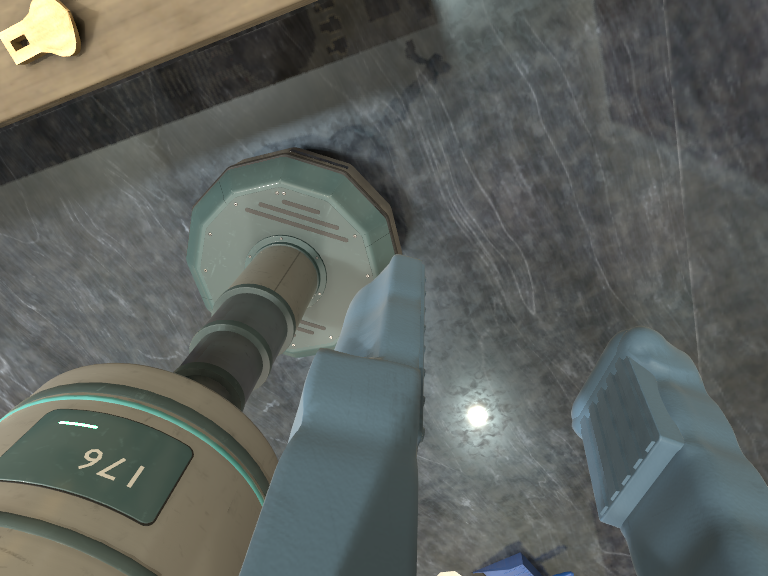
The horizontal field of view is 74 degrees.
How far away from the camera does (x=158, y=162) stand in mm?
1330

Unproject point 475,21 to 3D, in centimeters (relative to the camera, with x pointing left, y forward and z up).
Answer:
(-20.2, 112.6, 58.8)

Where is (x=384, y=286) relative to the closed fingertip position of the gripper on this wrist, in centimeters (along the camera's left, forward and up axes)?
(0.8, -2.2, 0.7)

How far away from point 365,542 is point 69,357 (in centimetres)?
187.5

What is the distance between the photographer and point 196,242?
3.994ft

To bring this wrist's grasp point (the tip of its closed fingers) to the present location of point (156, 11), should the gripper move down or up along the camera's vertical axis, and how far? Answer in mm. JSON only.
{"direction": "up", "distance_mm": 246}

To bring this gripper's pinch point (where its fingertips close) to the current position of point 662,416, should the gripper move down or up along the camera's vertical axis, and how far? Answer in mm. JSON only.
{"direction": "down", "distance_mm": 22}

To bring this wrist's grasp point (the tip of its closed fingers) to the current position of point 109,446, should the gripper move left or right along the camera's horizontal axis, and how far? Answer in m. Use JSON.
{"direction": "left", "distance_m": 0.255}

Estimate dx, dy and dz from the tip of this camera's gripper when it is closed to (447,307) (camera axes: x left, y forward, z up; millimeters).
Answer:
(-170, 1283, -49)

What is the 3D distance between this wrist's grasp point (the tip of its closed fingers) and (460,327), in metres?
1.33

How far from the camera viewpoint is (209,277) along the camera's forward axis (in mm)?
1233

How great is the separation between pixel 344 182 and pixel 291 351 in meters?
0.45

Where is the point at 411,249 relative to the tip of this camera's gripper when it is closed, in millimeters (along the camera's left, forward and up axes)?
(-65, 1219, 109)

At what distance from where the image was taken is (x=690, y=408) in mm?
113

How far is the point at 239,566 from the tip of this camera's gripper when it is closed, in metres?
0.45

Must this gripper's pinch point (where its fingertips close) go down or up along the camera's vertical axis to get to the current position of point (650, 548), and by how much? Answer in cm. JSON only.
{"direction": "down", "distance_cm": 4.7}

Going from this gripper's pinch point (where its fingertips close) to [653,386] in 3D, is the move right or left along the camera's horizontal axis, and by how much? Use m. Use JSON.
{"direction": "right", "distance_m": 0.055}

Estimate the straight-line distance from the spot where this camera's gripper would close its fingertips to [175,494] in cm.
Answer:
40.5

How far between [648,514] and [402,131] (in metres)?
1.21

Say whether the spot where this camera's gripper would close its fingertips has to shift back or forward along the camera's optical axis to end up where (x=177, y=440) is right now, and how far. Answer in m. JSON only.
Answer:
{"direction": "forward", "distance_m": 0.345}
